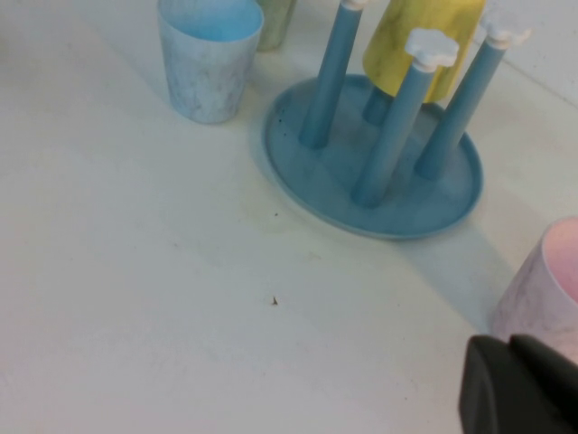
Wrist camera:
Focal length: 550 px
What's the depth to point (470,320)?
It's roughly 384 millimeters from the lens.
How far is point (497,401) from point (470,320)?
The distance is about 310 millimeters.
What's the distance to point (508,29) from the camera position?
Depth: 352 millimeters.
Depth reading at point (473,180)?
It's roughly 467 millimeters from the lens.
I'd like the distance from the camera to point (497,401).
Roughly 91 millimeters.
